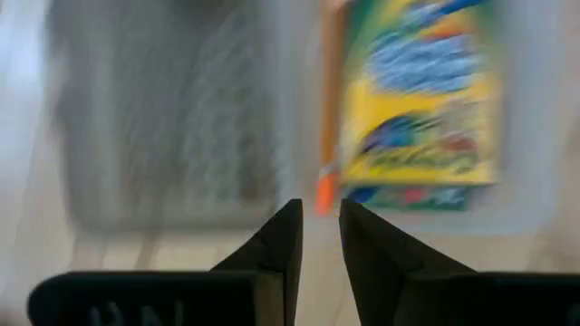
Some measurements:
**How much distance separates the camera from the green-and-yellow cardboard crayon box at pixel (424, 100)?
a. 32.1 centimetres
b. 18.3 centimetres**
b

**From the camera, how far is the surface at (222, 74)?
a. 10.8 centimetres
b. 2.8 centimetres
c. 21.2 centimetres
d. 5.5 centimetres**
c

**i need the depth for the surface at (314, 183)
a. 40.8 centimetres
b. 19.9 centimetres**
b

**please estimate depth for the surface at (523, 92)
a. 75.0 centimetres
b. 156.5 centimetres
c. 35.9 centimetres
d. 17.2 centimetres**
d

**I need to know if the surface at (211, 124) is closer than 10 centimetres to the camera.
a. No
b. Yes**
a

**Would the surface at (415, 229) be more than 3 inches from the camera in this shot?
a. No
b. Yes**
b

